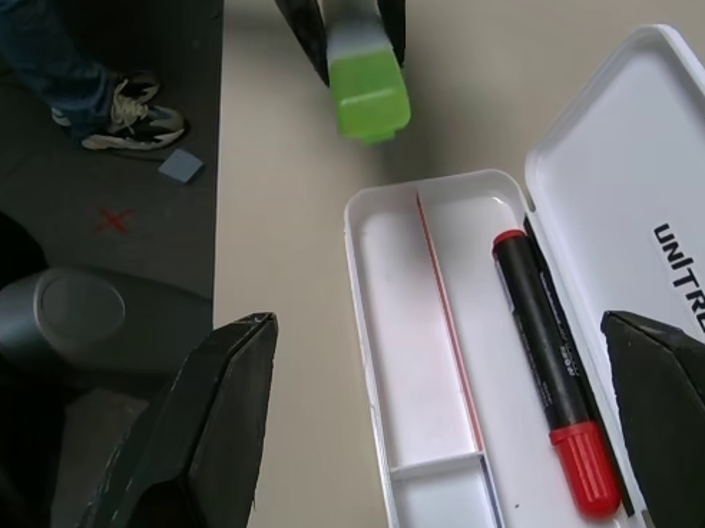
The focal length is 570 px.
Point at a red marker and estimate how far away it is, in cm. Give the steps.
Location: (558, 371)
Edge pixels: (503, 235), (607, 518)
Apparent size = sqrt((607 - 503)^2 + (518 - 235)^2) = 302 px
Actual size: about 12.1 cm
Distance = focal length * actual size / apparent size = 570 * 12.1 / 302 = 22.8 cm
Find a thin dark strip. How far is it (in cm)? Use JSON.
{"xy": [608, 448], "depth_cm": 20.3}
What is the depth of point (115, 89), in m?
1.231
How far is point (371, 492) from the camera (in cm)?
21.7
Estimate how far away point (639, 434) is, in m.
0.103
